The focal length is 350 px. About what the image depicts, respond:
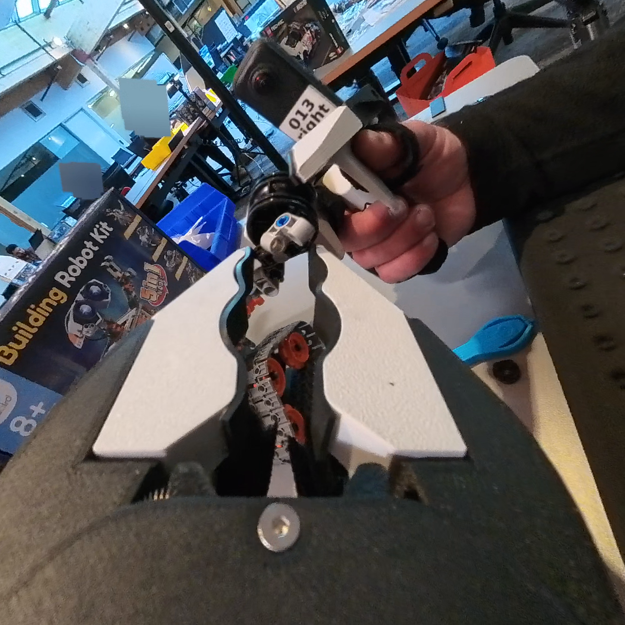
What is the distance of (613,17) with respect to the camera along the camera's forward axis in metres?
1.512

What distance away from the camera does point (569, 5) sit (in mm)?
346

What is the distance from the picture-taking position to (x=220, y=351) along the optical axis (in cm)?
8.3

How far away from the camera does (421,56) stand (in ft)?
5.782

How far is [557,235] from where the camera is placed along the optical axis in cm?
25.5

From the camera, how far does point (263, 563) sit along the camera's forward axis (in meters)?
0.048

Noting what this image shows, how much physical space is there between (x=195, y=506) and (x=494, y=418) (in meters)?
0.058

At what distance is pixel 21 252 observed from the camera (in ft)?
14.476

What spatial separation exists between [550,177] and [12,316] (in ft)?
1.553

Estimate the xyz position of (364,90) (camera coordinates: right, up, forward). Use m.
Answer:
(0.026, 0.123, 0.185)

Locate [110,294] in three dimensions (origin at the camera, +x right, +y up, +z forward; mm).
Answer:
(-249, 24, 396)

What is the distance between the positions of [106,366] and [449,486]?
2.88 inches

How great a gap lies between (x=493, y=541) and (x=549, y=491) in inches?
0.59

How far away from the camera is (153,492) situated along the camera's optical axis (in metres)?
0.061

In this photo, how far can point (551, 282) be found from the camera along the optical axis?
241 millimetres

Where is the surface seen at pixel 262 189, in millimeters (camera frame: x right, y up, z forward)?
(-23, 52, 139)

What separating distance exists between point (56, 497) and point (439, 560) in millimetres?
58
